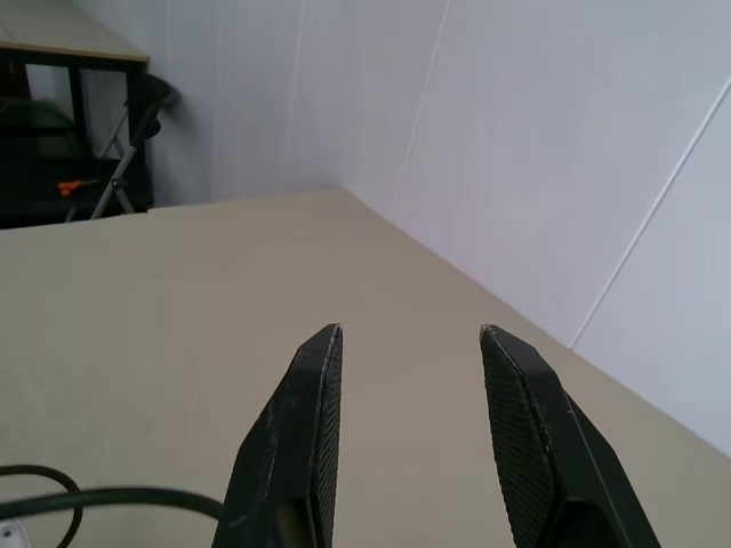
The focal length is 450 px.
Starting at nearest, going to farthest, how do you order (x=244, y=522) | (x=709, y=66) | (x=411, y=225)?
(x=244, y=522), (x=709, y=66), (x=411, y=225)

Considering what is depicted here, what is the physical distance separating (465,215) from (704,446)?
42.1 centimetres

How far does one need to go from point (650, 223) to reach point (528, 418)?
556 mm

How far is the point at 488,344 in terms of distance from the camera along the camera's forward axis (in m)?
0.097

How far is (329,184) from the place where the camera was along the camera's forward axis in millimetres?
905

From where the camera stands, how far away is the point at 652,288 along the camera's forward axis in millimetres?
538

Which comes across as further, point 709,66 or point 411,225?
point 411,225

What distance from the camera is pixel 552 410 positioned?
0.072m

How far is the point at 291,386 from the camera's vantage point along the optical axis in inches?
3.01

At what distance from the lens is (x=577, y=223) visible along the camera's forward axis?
583mm

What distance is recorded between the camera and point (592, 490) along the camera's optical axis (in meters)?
0.061

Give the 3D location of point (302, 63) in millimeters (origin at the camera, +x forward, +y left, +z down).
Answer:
(870, 111, -406)

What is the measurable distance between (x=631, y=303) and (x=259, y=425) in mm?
605

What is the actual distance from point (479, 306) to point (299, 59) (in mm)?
586

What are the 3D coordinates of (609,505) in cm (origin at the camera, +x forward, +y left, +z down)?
(6.0, -3.4, 3.2)

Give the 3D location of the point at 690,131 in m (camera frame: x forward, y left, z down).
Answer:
(0.472, -0.352, -0.149)

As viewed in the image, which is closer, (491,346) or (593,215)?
(491,346)

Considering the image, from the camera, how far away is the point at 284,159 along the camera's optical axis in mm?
983

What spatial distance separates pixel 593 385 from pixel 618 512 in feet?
1.930

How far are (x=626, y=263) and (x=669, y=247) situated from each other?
0.050 metres

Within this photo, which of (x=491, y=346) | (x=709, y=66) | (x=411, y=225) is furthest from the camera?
(x=411, y=225)

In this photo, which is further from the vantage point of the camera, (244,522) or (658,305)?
(658,305)

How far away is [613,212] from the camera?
1.801 feet
